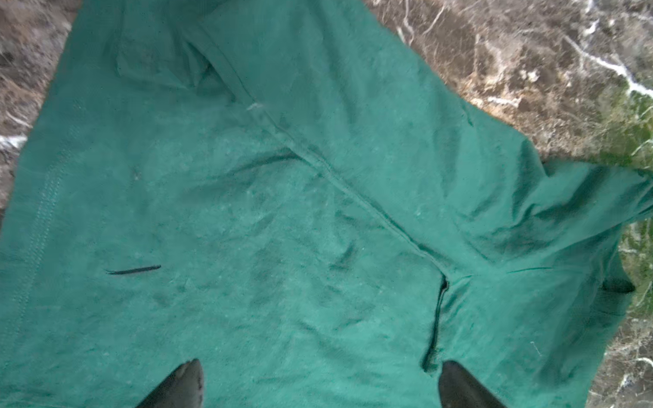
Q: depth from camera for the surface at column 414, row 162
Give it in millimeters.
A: Depth: 273 millimeters.
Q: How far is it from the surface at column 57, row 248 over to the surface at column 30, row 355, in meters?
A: 0.068 meters
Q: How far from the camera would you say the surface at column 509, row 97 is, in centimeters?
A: Depth: 31.7 centimeters.
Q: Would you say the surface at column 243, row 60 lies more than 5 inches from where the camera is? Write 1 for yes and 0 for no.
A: 1
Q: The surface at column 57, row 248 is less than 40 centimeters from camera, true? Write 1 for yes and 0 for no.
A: 1
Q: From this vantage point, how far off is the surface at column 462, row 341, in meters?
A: It's roughly 0.304 meters from the lens.
